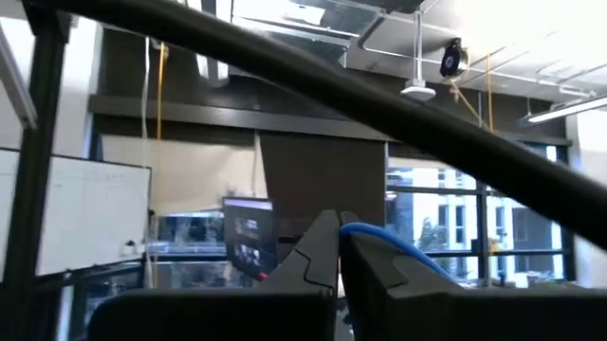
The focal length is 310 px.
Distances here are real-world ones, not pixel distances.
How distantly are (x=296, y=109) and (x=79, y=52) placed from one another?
2.25 meters

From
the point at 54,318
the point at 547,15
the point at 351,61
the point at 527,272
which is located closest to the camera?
the point at 54,318

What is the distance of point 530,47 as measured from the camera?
3410mm

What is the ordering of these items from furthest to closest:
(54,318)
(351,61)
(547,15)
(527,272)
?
(527,272)
(351,61)
(547,15)
(54,318)

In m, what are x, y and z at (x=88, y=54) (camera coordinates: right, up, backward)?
(-2.231, 1.184, -3.065)

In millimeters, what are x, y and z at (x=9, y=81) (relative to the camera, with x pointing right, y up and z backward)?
(-466, 140, -473)

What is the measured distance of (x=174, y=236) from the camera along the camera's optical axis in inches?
126.27

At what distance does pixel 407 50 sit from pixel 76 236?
3714 mm

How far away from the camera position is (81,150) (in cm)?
295.3

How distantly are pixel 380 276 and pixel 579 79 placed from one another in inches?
211.00

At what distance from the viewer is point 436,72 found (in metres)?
3.89

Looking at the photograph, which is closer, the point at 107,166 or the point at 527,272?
the point at 107,166

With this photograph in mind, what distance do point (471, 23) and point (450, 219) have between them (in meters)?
2.40

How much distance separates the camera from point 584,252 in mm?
4182

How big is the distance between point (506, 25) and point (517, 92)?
1.58 meters

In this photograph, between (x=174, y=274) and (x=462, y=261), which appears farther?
(x=462, y=261)

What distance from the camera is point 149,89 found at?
10.702 ft

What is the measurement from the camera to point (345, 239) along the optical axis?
0.284ft

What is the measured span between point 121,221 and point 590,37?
5.03 m

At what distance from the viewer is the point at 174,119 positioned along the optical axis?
328.5 centimetres

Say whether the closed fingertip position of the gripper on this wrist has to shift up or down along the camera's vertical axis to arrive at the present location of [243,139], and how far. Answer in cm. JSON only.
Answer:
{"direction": "up", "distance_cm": 37.9}

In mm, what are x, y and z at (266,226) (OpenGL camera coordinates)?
(-156, -200, -1110)

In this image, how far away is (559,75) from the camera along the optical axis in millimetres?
3885

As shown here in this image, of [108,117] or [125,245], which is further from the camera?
[108,117]

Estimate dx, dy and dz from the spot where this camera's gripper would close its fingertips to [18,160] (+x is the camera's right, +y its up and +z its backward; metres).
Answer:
(-0.513, 0.037, -0.415)

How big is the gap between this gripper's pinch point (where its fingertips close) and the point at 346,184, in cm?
353.2

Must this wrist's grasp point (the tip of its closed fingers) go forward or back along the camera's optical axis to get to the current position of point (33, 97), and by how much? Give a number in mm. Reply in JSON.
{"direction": "forward", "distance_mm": 424}
